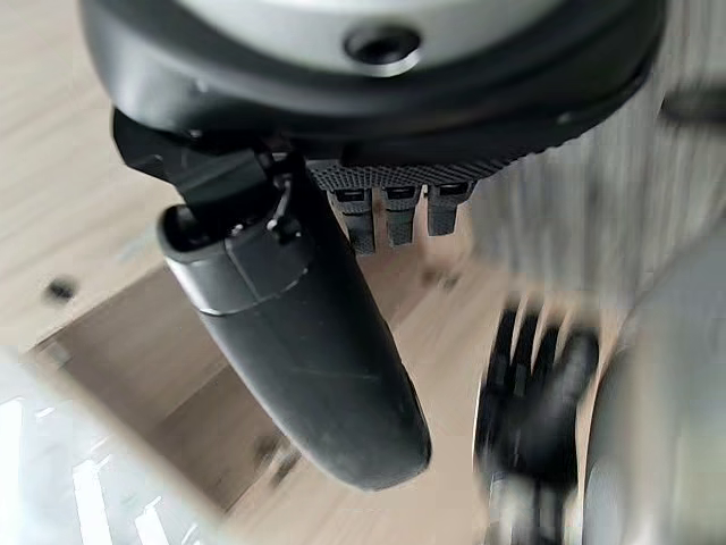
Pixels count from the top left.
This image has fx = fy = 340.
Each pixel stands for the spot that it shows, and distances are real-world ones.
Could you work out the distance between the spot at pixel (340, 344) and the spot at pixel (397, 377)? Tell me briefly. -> I'd say 24mm.
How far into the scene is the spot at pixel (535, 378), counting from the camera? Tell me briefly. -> It's 291mm away.
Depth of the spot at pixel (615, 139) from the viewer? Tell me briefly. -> Its depth is about 582mm.
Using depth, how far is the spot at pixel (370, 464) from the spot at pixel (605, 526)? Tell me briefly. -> Around 192mm, point to point.
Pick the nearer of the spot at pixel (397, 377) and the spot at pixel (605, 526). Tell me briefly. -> Going with the spot at pixel (397, 377).
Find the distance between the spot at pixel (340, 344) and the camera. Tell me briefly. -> Its depth is about 67mm.
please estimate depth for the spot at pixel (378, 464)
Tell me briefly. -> Approximately 87mm.
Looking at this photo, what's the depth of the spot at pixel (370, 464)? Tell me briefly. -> 86mm from the camera.
